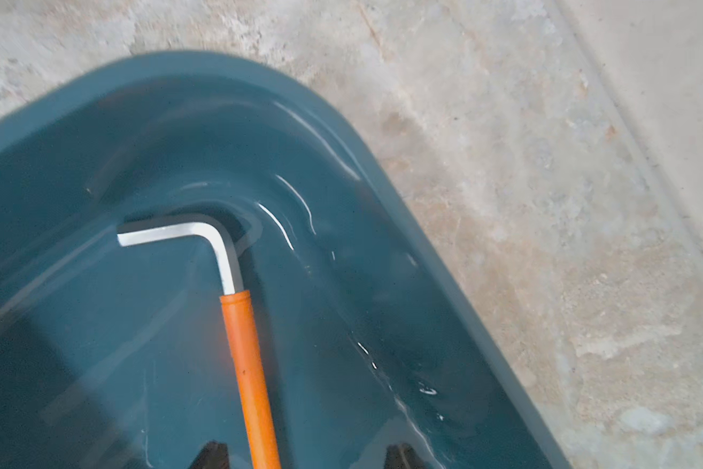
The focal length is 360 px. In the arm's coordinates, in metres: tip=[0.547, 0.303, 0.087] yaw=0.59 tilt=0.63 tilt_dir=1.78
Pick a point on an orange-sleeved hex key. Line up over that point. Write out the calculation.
Orange-sleeved hex key: pixel (165, 228)
Going straight down, the gripper lands at: (275, 395)
Error right in the image: about -0.045 m
Error up in the image: about 0.061 m
Image right, in the arm's axes = (cos(yaw), sin(yaw)) = (cos(0.59), sin(0.59)) = (0.831, 0.556)
Image up, in the arm's axes = (-sin(yaw), cos(yaw)) = (-0.556, 0.831)
Move = error right * image right + error up * image up = -0.045 * (0.831, 0.556) + 0.061 * (-0.556, 0.831) = (-0.071, 0.026) m
New position = tip + move = (0.547, 0.303) + (-0.071, 0.026) = (0.476, 0.329) m
Length of the move = sqrt((-0.071)^2 + 0.026^2) = 0.076 m
Lined up to begin with (within 0.02 m)? 0.076 >= 0.02, so no
